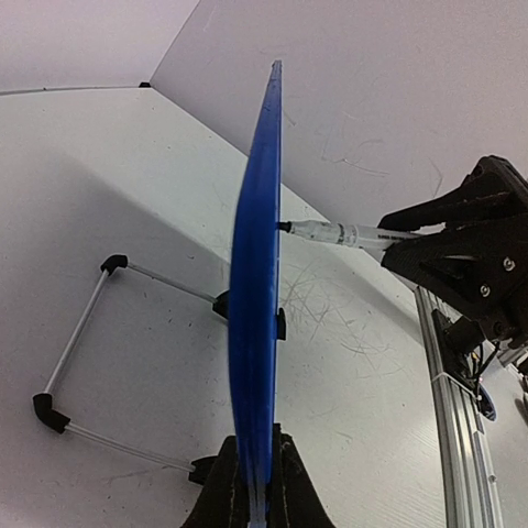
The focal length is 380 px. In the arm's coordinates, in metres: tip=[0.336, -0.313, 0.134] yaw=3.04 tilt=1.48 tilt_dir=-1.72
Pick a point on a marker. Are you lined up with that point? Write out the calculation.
Marker: pixel (362, 237)
Where the gripper would land, going straight down: below the picture
Error right in the picture ≈ 0.025 m
Error up in the picture ≈ 0.086 m
Picture right, in the arm's axes = (cos(yaw), sin(yaw)) = (cos(3.04), sin(3.04)) = (-0.995, 0.101)
Picture up, in the arm's axes = (-sin(yaw), cos(yaw)) = (-0.101, -0.995)
Move = error right * picture right + error up * picture up = 0.025 * (-0.995, 0.101) + 0.086 * (-0.101, -0.995) = (-0.034, -0.083) m
Goal = tip + move = (0.336, -0.313) + (-0.034, -0.083) = (0.302, -0.396) m
Length of the move = sqrt((-0.034)^2 + (-0.083)^2) = 0.090 m
Lined up (within 0.02 m)? 0.090 >= 0.02, so no
